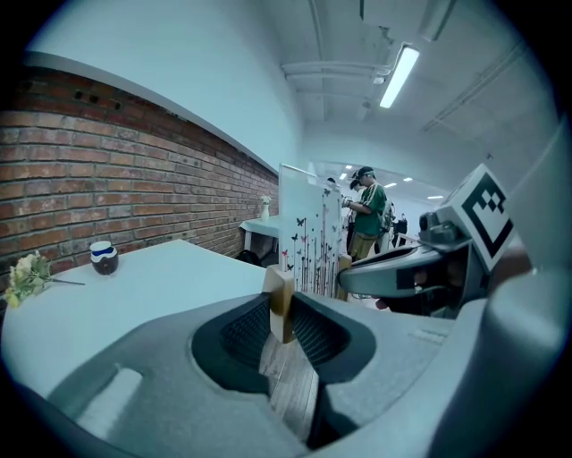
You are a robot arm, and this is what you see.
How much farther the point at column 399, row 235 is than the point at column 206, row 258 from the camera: 227.1 centimeters.
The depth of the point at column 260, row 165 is 152.9 centimeters.
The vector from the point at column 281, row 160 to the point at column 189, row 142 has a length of 132.7 centimeters.
